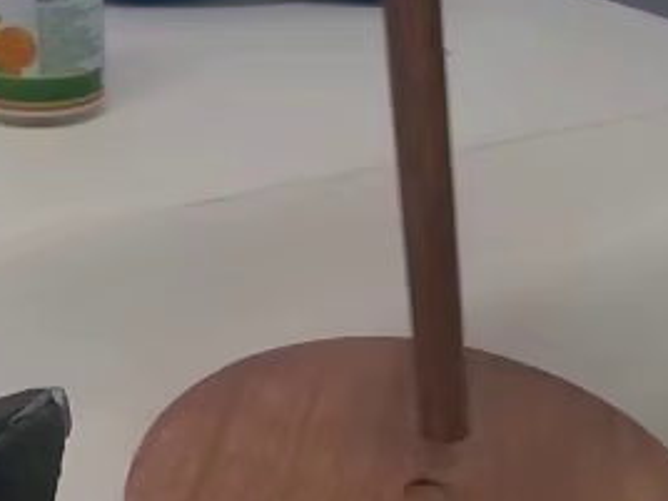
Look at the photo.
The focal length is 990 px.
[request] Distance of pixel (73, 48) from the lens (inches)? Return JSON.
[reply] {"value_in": 17.3}
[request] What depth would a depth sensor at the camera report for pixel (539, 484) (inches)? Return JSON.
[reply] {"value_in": 9.2}
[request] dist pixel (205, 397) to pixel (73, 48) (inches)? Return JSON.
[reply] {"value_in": 9.5}
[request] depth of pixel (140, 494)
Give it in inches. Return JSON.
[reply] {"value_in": 8.6}
